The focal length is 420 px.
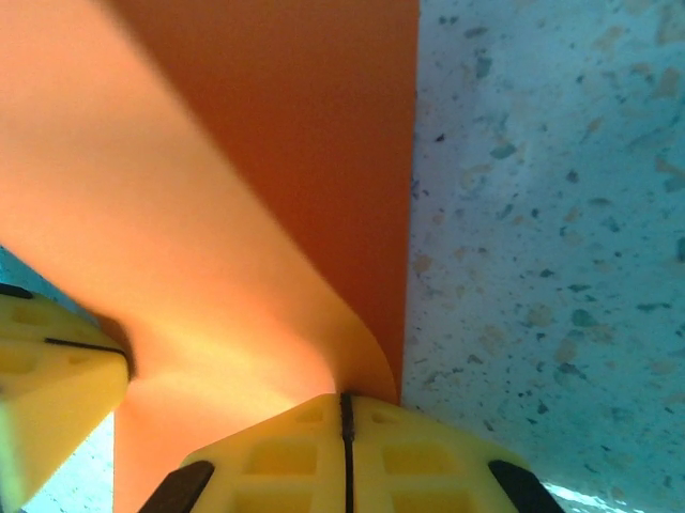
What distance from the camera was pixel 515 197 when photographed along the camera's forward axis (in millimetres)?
61

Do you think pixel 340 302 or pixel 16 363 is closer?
pixel 340 302

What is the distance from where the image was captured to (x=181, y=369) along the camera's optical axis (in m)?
0.117

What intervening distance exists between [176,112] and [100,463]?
16.3 cm

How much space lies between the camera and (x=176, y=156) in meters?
0.085

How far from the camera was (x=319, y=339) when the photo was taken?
0.087m

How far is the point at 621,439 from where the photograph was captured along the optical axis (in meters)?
0.067

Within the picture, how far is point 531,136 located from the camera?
0.057 m

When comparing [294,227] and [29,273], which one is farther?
[29,273]

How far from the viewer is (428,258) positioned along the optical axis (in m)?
0.071

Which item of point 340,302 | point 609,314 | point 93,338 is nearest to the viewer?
point 609,314

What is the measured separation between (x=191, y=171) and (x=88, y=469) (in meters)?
0.169

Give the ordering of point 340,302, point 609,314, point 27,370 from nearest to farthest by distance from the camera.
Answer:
point 609,314
point 340,302
point 27,370

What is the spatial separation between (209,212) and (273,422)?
4.4 cm

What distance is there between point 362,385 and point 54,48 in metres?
0.095

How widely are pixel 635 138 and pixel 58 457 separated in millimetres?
142

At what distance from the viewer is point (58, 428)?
106mm

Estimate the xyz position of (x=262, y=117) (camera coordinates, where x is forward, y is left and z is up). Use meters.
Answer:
(0.074, 0.014, 0.025)

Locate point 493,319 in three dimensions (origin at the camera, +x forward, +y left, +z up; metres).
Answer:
(0.069, -0.025, -0.010)

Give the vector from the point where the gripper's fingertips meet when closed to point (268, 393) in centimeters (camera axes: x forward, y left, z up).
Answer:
(1.1, 2.0, 0.1)

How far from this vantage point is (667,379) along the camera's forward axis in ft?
0.197

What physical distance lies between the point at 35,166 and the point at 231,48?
0.071 meters

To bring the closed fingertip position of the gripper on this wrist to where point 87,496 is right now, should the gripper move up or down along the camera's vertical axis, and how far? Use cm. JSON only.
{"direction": "down", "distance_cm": 7.8}

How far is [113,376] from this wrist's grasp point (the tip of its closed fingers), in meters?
0.074

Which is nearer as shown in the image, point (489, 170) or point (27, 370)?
point (489, 170)

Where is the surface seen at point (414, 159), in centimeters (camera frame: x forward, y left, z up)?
(6.6, -1.1, 1.6)

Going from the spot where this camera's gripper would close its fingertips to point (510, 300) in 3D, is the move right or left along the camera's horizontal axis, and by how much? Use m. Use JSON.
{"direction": "right", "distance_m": 0.025}
